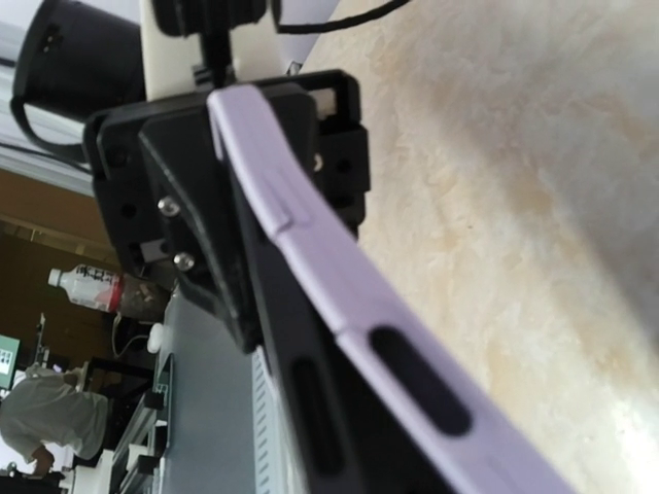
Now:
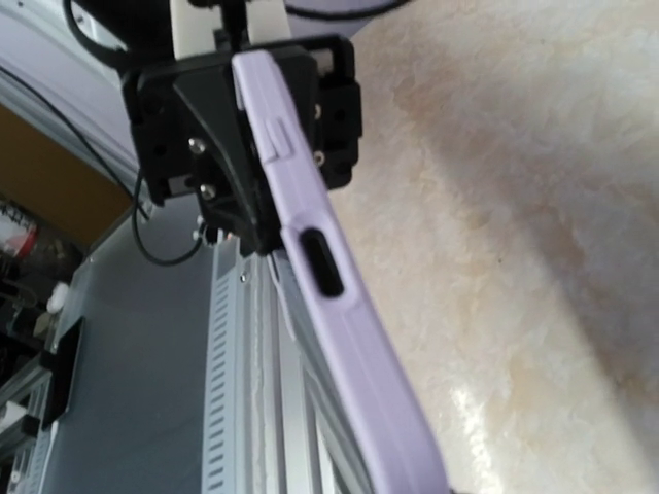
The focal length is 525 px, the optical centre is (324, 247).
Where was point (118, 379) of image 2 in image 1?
[198, 409]
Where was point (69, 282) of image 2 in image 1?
[162, 321]
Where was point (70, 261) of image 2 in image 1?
[159, 301]
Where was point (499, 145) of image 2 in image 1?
[460, 88]
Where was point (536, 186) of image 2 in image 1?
[498, 126]
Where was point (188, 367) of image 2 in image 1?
[241, 391]
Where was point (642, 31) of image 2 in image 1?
out of view
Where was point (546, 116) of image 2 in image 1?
[500, 38]
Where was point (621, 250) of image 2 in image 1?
[591, 185]
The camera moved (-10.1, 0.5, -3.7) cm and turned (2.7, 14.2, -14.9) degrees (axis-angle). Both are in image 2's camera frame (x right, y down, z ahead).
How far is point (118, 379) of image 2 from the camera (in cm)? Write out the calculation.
Same point in image 1: (198, 409)
Lens distortion: too large to triangulate
Depth ≈ 56.3 cm
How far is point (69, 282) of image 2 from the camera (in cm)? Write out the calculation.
Same point in image 1: (162, 321)
Lens distortion: too large to triangulate
Depth ≈ 89.5 cm
